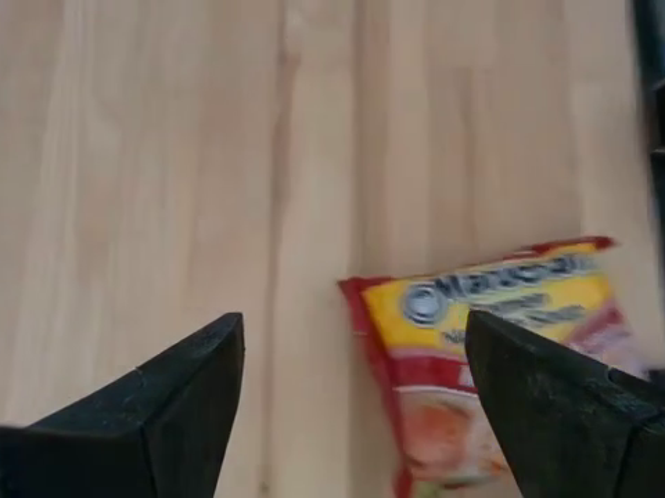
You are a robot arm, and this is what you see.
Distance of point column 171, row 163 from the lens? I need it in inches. 10.4
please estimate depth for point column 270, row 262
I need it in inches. 10.1
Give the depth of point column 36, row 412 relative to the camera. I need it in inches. 9.2
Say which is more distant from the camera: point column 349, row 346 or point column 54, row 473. point column 349, row 346
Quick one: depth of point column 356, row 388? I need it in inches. 9.7
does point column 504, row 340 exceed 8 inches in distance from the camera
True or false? false
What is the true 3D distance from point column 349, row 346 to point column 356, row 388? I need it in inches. 0.9
